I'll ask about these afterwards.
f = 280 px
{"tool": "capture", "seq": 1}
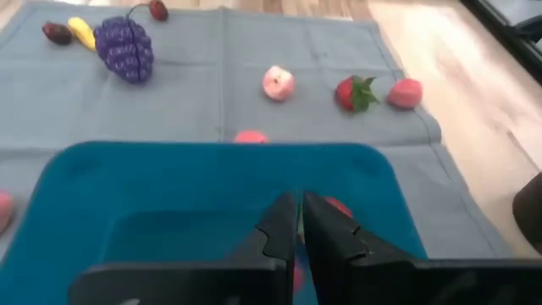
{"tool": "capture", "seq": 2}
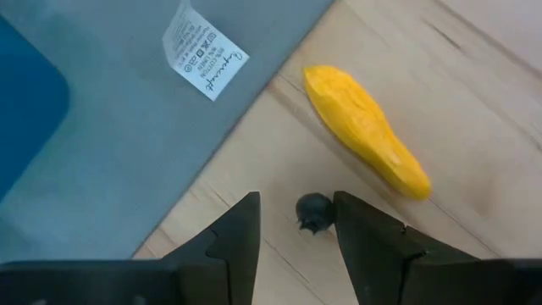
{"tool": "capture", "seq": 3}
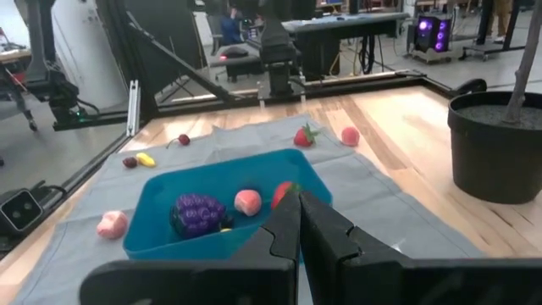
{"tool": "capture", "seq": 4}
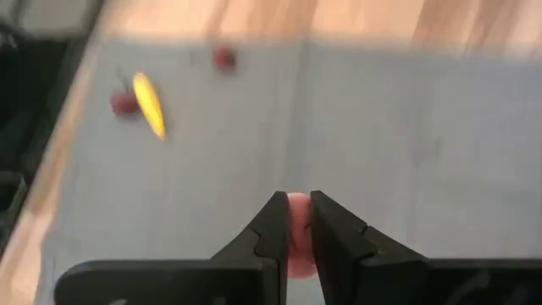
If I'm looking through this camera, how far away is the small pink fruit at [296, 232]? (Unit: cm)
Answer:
About 10.0 cm.
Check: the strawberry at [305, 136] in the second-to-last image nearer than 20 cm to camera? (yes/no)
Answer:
No.
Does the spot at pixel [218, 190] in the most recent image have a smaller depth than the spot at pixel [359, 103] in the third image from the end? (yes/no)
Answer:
No.
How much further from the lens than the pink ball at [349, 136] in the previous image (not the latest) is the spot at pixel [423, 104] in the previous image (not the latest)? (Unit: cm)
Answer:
About 12.8 cm.
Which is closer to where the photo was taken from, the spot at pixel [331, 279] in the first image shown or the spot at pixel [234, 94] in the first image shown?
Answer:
The spot at pixel [331, 279] in the first image shown.
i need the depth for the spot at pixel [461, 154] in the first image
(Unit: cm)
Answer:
About 26.8 cm.
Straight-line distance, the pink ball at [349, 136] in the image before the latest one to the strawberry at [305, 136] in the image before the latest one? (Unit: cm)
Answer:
About 7.5 cm.
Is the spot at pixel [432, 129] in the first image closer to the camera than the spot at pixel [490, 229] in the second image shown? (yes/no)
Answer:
No.
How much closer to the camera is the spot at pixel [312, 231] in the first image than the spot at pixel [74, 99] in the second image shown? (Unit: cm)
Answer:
4.9 cm.
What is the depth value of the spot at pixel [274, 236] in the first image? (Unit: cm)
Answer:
About 6.8 cm.
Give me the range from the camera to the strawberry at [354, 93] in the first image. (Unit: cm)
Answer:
About 26.9 cm.
